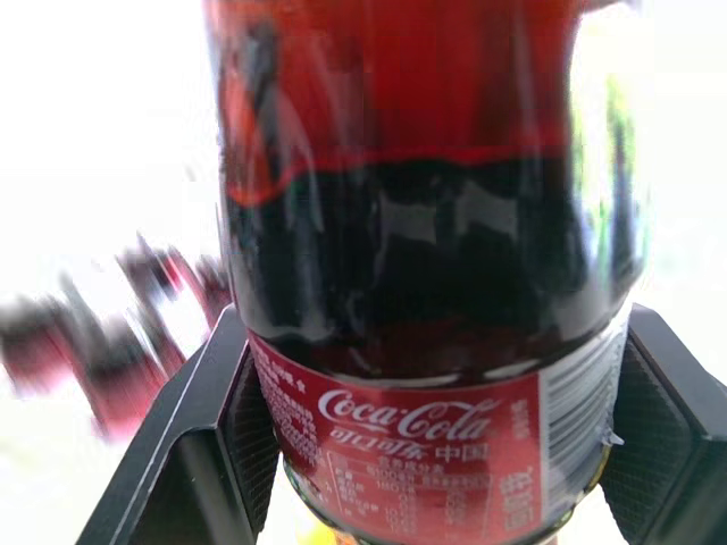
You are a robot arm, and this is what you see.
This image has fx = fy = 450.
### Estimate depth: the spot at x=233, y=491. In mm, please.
Somewhere near 64 mm.

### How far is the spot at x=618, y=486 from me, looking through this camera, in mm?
Looks like 68 mm.

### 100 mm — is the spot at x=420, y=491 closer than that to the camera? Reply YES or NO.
YES

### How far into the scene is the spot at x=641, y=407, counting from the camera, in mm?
Somewhere near 64 mm.

